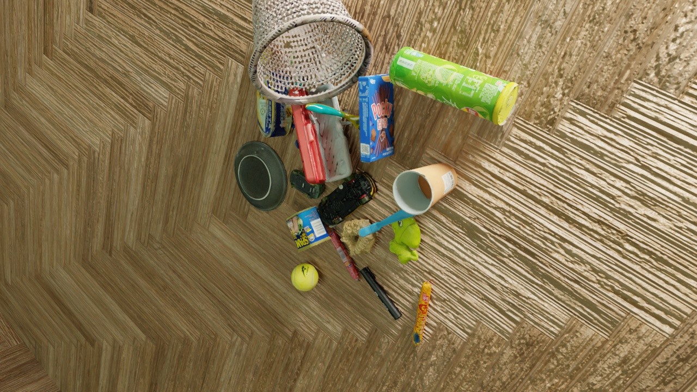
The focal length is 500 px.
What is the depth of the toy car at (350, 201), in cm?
107.0
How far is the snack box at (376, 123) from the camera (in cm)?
94.8
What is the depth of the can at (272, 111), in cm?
111.1
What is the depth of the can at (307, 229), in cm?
113.9
